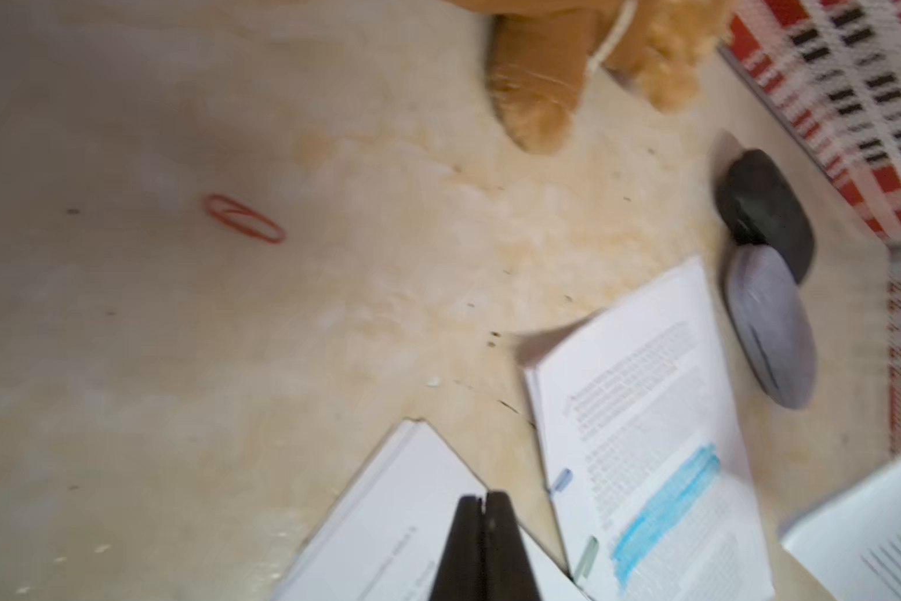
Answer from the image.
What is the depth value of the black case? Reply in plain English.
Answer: The black case appears at a camera distance of 0.34m.
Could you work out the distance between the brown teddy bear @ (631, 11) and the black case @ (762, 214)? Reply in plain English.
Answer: In the real scene, the brown teddy bear @ (631, 11) and the black case @ (762, 214) are separated by 0.22m, point to point.
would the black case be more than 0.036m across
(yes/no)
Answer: Yes.
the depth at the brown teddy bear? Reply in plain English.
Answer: In camera coordinates, the brown teddy bear has a depth of 0.20m.
